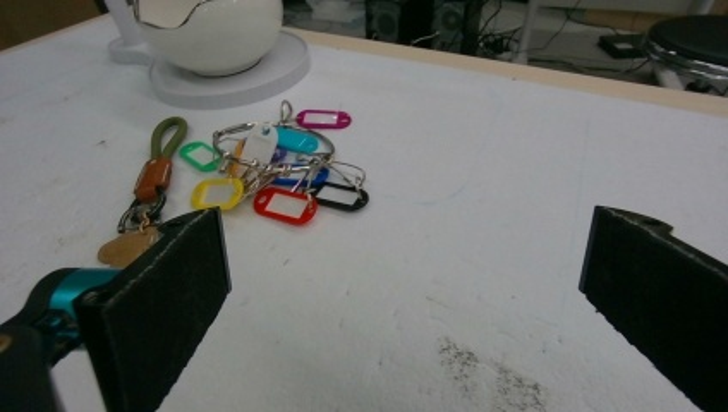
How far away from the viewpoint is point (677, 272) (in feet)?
0.223

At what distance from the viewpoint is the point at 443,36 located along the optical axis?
161.1cm

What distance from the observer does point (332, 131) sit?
12.39 inches

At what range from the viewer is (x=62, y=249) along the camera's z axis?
0.234 m

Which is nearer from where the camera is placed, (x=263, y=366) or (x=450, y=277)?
(x=263, y=366)

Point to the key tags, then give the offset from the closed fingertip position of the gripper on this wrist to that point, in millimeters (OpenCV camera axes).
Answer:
(275, 172), offset (-67, -28, 135)

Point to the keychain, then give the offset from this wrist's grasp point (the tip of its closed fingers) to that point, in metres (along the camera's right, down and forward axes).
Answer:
[150, 198], offset (-0.155, -0.011, 0.142)

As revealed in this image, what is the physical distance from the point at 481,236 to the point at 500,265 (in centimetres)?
2.3

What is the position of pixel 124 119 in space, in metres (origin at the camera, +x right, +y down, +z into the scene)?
(-0.223, -0.080, 0.344)

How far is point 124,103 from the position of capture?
0.366 meters

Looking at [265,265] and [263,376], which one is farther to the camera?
[265,265]

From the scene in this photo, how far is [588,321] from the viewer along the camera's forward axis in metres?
0.186

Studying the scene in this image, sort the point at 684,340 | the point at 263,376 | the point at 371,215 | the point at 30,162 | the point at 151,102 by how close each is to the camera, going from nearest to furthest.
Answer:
the point at 684,340 → the point at 263,376 → the point at 371,215 → the point at 30,162 → the point at 151,102

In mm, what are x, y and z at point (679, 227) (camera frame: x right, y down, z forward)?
(192, 14, 226)

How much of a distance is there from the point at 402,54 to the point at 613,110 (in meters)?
0.232

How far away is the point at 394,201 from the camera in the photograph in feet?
0.825

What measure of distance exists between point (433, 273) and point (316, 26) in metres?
2.419

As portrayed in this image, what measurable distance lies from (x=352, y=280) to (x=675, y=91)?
37.0 centimetres

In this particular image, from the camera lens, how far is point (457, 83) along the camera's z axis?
364mm
